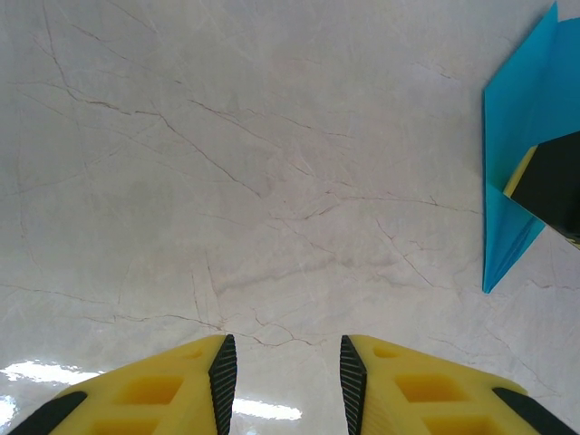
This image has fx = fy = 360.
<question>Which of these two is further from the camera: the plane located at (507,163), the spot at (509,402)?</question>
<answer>The plane located at (507,163).</answer>
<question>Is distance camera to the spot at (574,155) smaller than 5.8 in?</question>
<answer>No.</answer>
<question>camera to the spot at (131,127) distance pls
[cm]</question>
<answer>15.5 cm.</answer>
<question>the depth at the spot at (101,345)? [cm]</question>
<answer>15.3 cm.</answer>
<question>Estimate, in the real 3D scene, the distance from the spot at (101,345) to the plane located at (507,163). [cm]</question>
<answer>26.6 cm.</answer>
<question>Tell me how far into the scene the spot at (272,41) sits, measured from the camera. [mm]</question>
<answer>177 mm.</answer>
